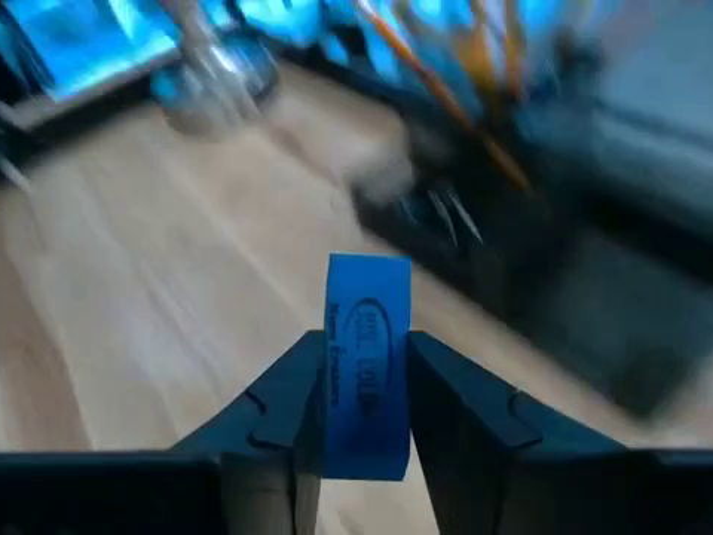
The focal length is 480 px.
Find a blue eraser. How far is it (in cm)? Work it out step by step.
Pixel: (367, 318)
Endpoints: (365, 479), (368, 256)
Apparent size = √((368 - 365)² + (479 - 256)²) = 223 px
Physical size ≈ 4.9 cm
Distance = focal length × physical size / apparent size = 480 × 4.9 / 223 = 10.5 cm
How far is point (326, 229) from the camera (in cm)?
33.4
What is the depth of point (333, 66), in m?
0.482
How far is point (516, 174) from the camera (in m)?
0.291
